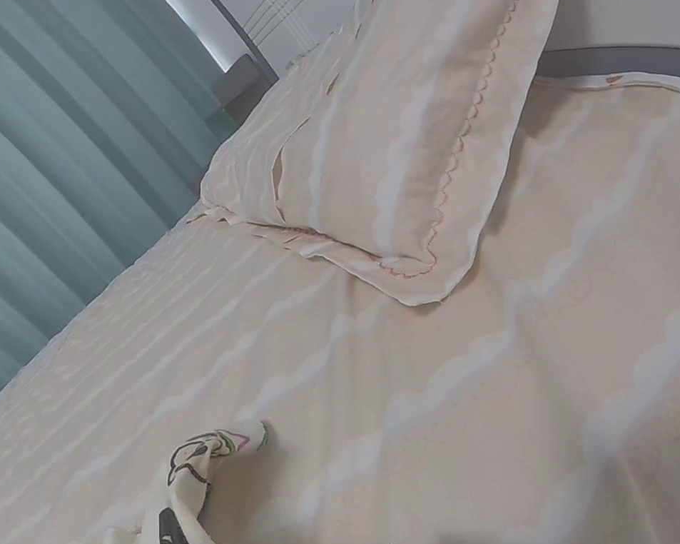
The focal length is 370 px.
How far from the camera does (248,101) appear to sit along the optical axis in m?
1.15

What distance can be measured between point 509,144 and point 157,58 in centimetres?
132.1

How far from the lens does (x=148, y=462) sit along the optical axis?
0.21 meters

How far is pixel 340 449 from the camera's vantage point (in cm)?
16.2

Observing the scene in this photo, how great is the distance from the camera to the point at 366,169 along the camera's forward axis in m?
0.28

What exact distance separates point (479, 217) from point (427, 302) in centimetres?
7.0

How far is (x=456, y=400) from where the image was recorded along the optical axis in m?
0.17

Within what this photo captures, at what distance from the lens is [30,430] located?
14.96 inches

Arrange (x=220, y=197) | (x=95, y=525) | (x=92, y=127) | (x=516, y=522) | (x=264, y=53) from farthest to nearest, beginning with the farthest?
(x=92, y=127)
(x=264, y=53)
(x=220, y=197)
(x=95, y=525)
(x=516, y=522)

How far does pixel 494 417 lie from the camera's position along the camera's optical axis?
151 millimetres

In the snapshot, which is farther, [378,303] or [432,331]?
[378,303]

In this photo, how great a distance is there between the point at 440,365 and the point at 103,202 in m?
1.28

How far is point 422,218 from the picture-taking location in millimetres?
264

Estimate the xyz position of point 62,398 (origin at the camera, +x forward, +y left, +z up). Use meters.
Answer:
(0.407, 0.395, -0.169)

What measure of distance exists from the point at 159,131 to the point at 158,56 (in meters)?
0.28

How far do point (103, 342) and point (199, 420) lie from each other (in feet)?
1.29

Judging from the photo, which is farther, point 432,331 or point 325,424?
point 432,331

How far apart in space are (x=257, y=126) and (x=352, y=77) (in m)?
0.34

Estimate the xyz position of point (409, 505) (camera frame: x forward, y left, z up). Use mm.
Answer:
(129, -32, -86)

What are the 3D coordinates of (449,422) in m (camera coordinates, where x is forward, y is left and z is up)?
(0.156, -0.051, -0.061)

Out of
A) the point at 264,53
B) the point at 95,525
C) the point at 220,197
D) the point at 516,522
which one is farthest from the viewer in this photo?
the point at 264,53

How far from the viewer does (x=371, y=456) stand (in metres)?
0.15

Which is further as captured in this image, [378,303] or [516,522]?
[378,303]
